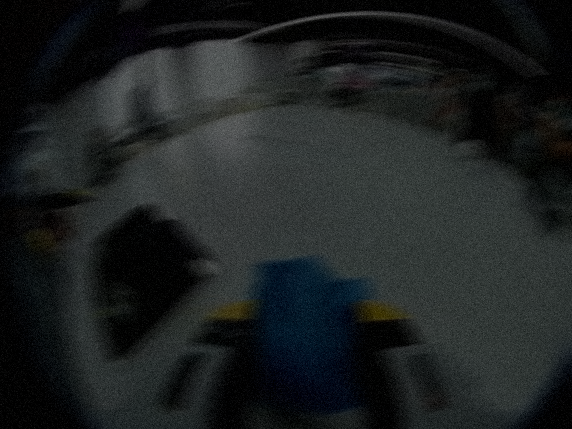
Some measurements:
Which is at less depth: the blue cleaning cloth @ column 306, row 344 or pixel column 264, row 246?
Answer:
The blue cleaning cloth @ column 306, row 344
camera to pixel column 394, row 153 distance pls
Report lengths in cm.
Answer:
37.1 centimetres
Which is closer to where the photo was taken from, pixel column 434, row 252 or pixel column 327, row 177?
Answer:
Pixel column 434, row 252
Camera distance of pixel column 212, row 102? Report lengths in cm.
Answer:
394.0 centimetres
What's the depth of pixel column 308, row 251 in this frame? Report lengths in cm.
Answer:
17.5 centimetres
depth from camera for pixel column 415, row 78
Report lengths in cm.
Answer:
330.5 centimetres
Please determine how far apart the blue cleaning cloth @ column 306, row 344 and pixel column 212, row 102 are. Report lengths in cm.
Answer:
549.8 centimetres
